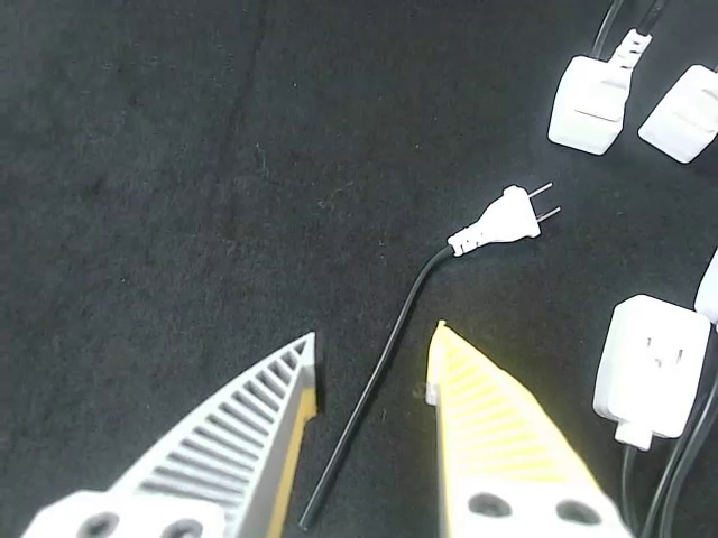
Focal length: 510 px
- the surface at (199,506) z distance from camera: 7.2 cm.
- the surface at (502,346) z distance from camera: 21.1 cm.
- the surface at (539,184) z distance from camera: 24.6 cm.
